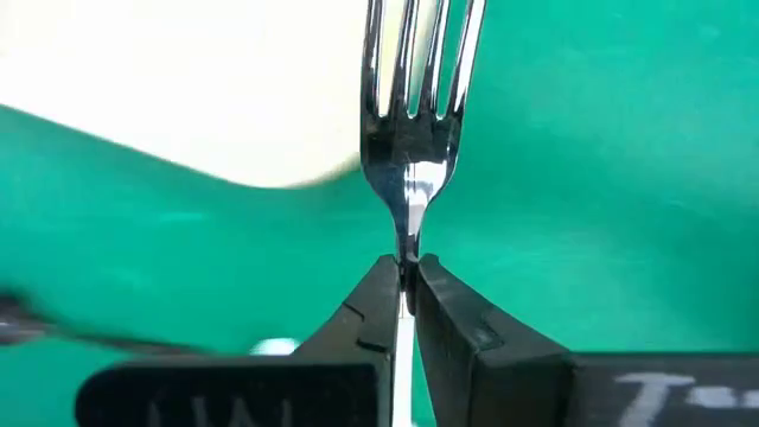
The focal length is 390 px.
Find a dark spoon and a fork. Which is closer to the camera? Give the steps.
Dark spoon: pixel (25, 326), depth ~ 24.8 cm
Fork: pixel (409, 141), depth ~ 9.9 cm
Comparison: 9.9 < 24.8
Answer: fork
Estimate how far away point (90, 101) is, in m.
0.197
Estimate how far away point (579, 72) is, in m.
0.159
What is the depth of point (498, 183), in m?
0.176
